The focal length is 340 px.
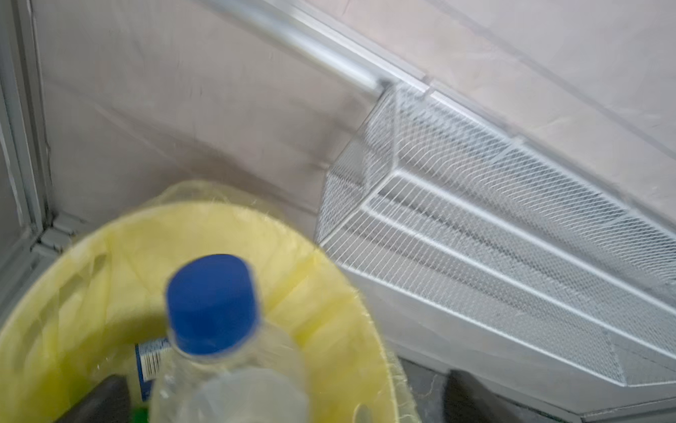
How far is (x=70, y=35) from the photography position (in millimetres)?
302

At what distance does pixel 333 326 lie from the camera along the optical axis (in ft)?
1.067

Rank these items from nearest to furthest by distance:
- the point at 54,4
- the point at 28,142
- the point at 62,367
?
the point at 62,367 < the point at 54,4 < the point at 28,142

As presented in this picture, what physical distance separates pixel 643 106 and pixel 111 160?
57.3 centimetres

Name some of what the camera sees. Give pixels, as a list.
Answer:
- white wire mesh basket [537, 256]

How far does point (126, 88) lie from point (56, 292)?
0.232m

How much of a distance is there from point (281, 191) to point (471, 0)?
270 mm

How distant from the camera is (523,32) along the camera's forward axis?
29.9 cm

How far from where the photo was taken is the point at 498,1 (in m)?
0.282

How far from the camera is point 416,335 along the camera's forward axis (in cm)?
67.4

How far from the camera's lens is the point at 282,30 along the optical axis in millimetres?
287

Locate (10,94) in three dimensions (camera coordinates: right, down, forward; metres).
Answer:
(-0.354, -0.118, 0.314)

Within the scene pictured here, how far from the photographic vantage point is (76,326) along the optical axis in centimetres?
25.0

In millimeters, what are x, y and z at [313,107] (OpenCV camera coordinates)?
(-28, -102, 351)

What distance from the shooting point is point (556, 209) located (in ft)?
1.319

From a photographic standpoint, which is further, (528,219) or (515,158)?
(528,219)

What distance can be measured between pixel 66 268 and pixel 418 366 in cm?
63.6

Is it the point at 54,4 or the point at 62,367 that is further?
the point at 54,4
